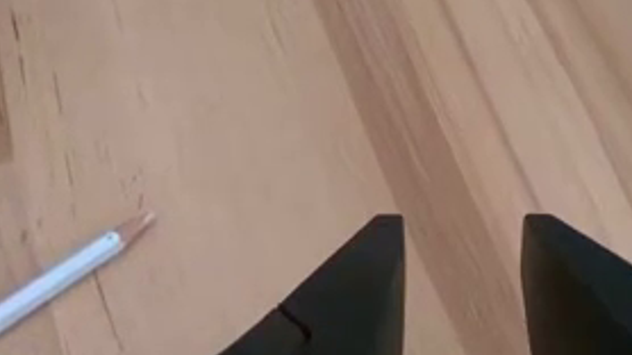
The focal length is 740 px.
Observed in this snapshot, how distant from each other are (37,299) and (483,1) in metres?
0.193

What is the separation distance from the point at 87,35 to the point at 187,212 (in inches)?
2.80

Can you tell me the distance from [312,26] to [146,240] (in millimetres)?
97

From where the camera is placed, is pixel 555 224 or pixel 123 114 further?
pixel 123 114

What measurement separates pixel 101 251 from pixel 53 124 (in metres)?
0.046

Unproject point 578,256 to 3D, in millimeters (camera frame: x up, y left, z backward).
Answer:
(-10, -32, -87)

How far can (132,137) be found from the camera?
0.812 ft

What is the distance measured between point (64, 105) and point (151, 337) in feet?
0.262

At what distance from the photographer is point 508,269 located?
253mm

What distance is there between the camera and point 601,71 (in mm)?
288

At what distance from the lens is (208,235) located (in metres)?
0.241

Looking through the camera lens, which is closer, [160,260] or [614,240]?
[160,260]

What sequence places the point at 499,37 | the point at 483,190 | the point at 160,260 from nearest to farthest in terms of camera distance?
the point at 160,260 < the point at 483,190 < the point at 499,37

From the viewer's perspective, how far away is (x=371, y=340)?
0.225 feet

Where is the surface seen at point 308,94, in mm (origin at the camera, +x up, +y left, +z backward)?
(30, 2, -263)

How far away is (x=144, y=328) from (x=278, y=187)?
60mm

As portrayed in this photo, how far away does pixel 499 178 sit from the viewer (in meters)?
0.265

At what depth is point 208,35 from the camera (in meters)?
0.264

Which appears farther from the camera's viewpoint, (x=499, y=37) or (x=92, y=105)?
(x=499, y=37)

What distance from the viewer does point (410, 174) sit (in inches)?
10.21

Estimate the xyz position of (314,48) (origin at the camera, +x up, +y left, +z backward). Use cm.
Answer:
(4.7, 0.0, -27.0)

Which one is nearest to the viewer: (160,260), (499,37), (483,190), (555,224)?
(555,224)

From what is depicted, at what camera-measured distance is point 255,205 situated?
0.247 m
